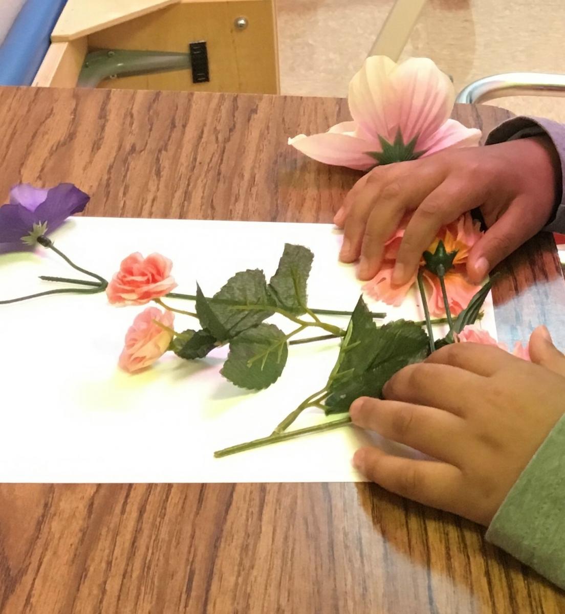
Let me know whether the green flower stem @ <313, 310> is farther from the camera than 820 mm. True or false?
false
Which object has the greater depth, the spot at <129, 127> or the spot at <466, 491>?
the spot at <129, 127>
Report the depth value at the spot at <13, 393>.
approx. 510 mm
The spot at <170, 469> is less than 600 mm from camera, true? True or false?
true
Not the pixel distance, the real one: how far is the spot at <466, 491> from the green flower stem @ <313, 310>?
approx. 142 mm
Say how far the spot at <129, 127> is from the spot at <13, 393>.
approx. 227 mm
